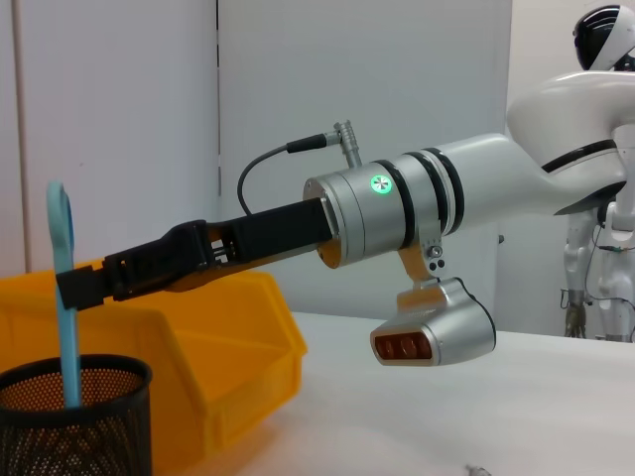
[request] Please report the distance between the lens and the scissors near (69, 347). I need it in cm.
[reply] 32.2 cm.
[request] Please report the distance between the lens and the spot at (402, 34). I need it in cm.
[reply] 78.1 cm.
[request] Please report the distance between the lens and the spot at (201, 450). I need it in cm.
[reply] 39.2 cm.
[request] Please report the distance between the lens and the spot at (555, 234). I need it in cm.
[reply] 239.7 cm.
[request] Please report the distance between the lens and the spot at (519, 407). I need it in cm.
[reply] 53.8 cm.
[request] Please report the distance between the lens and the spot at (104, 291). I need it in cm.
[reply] 32.4 cm.
